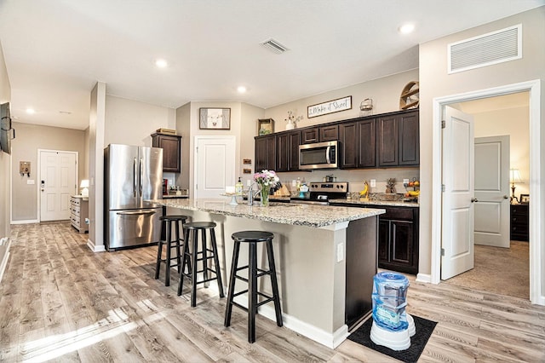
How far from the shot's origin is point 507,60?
9.08 feet

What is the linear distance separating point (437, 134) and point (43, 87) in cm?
627

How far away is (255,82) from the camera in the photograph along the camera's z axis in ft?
15.4

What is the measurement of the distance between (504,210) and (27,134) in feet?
37.4

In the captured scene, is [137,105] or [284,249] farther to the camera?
[137,105]

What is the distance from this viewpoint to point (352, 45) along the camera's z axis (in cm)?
341

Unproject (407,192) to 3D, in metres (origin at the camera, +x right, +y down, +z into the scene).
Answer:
(1.94, 0.15, 4.04)

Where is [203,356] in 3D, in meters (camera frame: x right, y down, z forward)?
(-0.44, 1.13, 1.81)

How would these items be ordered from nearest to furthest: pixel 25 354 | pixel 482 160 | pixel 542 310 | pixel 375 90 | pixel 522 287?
pixel 25 354, pixel 542 310, pixel 522 287, pixel 375 90, pixel 482 160

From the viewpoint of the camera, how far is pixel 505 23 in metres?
2.78

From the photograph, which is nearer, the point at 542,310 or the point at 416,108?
the point at 542,310

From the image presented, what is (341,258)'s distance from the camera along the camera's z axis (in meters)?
2.03

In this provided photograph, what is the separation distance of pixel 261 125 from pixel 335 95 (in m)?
1.72

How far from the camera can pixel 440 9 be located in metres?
2.68

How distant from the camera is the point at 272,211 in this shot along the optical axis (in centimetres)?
233

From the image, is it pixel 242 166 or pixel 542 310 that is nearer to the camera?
pixel 542 310

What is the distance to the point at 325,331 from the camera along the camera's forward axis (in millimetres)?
1979

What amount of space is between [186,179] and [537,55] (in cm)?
542

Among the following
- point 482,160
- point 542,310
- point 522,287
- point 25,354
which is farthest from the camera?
point 482,160

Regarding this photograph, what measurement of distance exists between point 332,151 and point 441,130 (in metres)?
1.67

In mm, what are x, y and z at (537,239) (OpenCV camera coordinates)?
(2473, 536, 2619)

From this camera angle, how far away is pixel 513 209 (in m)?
5.61

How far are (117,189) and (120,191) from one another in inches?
1.9
